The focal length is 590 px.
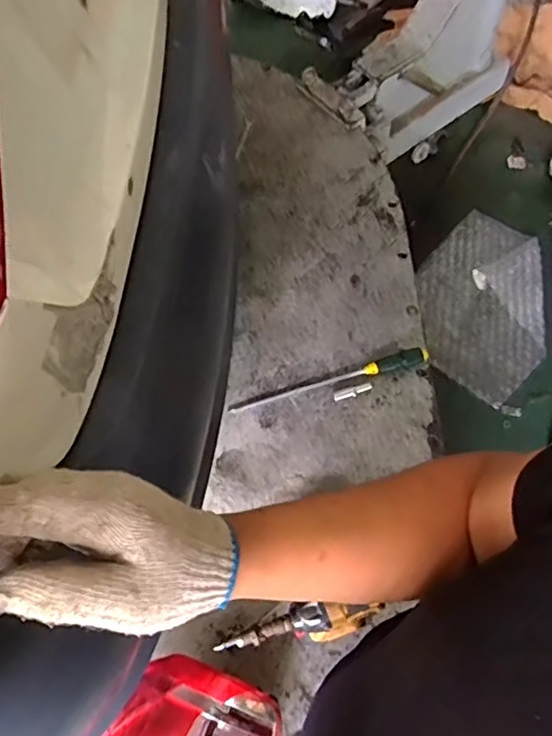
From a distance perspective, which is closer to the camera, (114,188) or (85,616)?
(85,616)

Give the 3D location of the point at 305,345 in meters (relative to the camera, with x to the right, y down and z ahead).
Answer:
(0.061, -0.044, 1.208)

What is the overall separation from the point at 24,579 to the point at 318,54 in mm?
2524

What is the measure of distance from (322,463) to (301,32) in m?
2.050

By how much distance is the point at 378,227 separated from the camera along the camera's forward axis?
1.350 metres

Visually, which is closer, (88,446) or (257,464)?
(88,446)

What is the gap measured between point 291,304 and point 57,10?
80.8cm

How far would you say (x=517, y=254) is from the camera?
6.295 ft

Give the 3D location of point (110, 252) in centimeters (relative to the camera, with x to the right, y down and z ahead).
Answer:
(-13.6, -9.5, 49.4)

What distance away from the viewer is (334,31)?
241.9 centimetres

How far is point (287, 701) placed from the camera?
898 millimetres

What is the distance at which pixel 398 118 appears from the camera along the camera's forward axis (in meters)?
1.653

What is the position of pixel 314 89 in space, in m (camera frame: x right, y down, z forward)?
(0.100, -0.707, 1.549)

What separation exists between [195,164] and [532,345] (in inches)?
57.18

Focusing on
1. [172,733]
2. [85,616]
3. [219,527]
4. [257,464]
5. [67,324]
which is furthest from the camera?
[257,464]

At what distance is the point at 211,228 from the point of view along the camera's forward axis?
2.084 ft

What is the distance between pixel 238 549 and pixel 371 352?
35.11 inches

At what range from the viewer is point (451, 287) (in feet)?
6.117

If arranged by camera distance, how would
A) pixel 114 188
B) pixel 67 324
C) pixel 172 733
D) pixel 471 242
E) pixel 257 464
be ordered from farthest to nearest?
pixel 471 242, pixel 257 464, pixel 172 733, pixel 114 188, pixel 67 324

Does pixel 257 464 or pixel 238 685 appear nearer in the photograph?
pixel 238 685

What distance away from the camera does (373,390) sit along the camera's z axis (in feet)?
3.768

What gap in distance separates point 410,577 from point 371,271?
0.953m

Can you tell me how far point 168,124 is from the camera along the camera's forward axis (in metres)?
0.620
